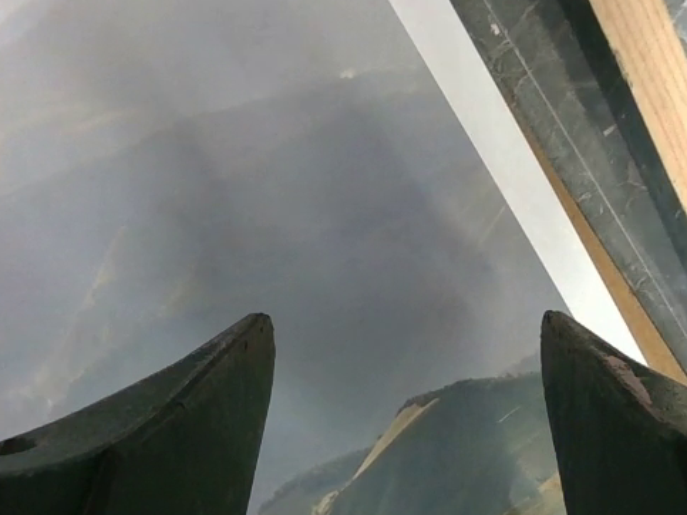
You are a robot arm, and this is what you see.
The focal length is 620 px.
The straight-line distance between the gripper tips and the thin brown board @ (647, 50) is 8.9 cm.
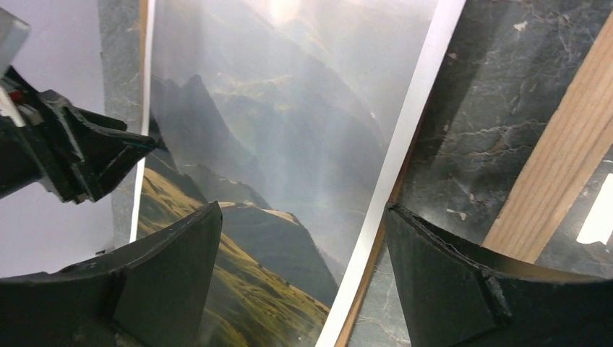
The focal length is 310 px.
The straight-line distance between the gripper tips and the thin brown board @ (575, 141) is 10.7 cm.
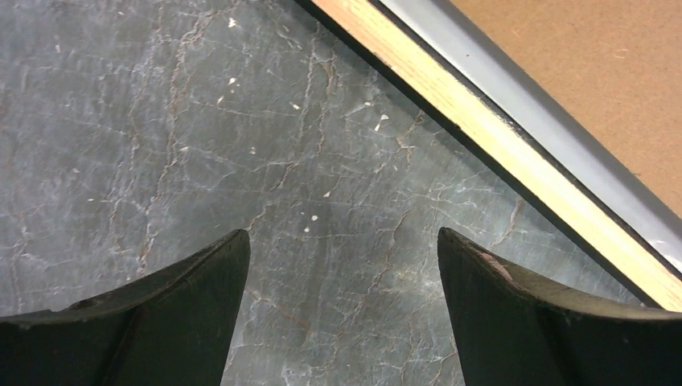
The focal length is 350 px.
The straight-line distance between the gripper tips and the thin brown board @ (448, 104) is 7.3 cm.
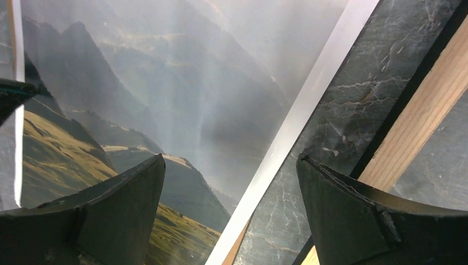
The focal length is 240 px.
The straight-line distance between the gripper tips and the thin brown board @ (441, 90) is 10.8 cm.
